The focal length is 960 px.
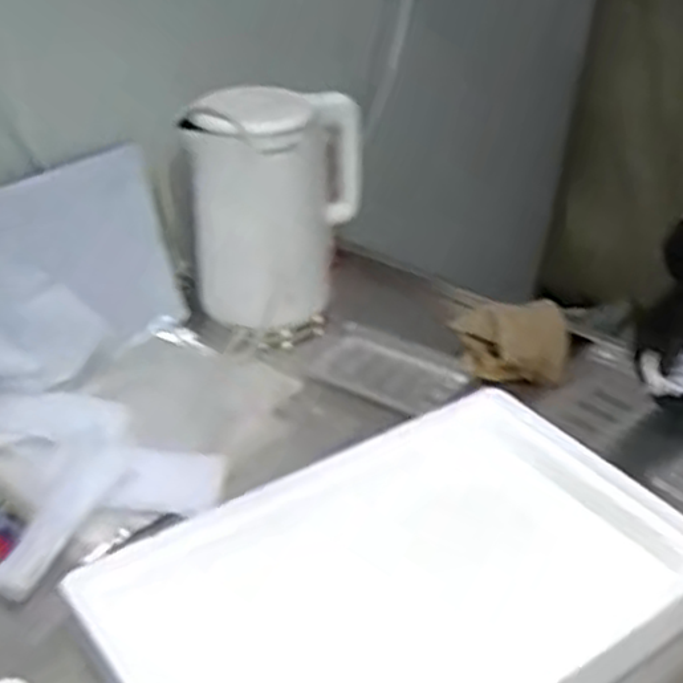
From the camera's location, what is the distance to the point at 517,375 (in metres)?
1.016

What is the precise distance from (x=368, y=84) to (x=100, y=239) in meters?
0.482

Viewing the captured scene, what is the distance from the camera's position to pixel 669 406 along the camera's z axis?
978mm

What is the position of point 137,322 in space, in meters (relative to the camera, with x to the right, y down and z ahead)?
(-0.221, -0.019, 1.065)

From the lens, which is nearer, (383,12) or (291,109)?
(291,109)

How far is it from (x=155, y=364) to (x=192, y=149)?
0.760ft

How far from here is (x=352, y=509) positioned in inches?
31.42

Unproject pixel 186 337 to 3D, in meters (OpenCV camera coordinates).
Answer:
(-0.172, -0.003, 1.092)

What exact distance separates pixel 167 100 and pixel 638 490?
64.0 centimetres

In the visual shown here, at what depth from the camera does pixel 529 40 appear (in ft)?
5.396

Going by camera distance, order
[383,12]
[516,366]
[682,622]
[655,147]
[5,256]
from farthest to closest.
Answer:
[655,147] > [383,12] > [516,366] > [5,256] > [682,622]

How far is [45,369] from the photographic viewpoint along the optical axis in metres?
0.969

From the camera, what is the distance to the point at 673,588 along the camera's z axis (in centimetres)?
71.5

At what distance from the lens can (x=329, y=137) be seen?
3.520 ft

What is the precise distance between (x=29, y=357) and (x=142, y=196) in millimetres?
222

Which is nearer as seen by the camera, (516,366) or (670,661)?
(670,661)

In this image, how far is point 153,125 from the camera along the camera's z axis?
3.507 feet

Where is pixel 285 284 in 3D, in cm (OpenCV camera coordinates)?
(-6.3, -6.5, 112.2)

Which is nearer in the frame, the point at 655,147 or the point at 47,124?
the point at 47,124

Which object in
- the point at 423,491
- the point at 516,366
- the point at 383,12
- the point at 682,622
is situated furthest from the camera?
the point at 383,12

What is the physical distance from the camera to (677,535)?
761 millimetres

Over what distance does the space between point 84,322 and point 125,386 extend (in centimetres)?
8.4

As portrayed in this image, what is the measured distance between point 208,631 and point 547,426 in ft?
1.192
